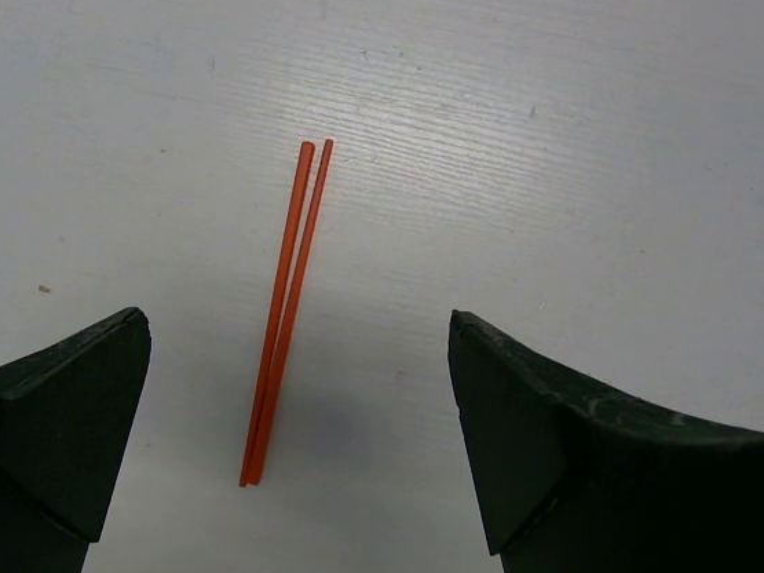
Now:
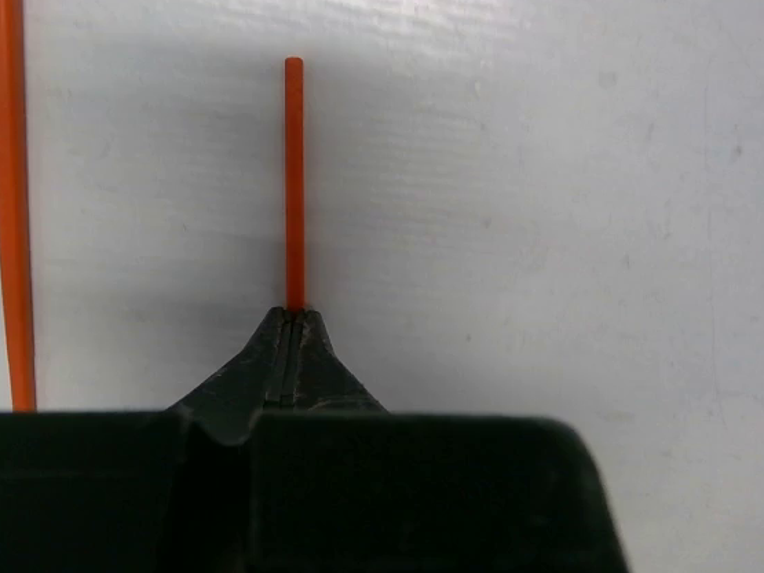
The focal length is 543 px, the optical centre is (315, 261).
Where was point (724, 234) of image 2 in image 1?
[643, 295]
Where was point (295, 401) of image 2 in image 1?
on the gripper
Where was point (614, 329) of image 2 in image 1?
[589, 347]
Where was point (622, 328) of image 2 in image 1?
[594, 346]
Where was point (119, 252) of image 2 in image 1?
[326, 281]
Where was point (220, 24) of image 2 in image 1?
[392, 178]
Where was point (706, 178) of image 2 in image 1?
[628, 264]
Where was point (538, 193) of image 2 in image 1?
[541, 266]
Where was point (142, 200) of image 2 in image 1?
[343, 255]
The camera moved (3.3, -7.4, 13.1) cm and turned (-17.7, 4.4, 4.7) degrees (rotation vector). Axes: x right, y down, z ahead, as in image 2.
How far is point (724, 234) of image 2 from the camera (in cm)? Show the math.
Match in image 1: (643, 295)
Lens distortion: small
With the camera's turn undone = (643, 295) rotated by (17.7, -4.4, -4.7) degrees = (594, 101)
Parallax in y = 101 - 234 = -133 px
Pixels from centre = 101 - 261 = -160 px
Depth = (focal length * move down - pixels from centre * move ahead) / parallax = (543 * (-7.4) - (-160) * 13.1) / (-133) = (-4018.2 - (-2096)) / (-133) = -1922.2 / (-133) = 14.5 cm
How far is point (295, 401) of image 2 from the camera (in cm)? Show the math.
Match in image 1: it moves with the camera, so can't triangulate
Depth: about 8.4 cm
